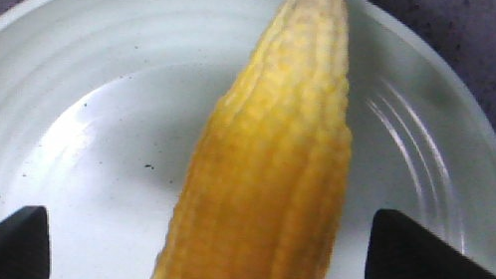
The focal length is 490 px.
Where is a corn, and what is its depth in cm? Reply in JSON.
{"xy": [244, 258], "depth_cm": 11.5}
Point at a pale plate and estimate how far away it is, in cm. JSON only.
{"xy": [71, 109], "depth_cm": 16.9}
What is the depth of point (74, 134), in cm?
17.3
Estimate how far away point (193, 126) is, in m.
0.172
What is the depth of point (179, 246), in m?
0.122
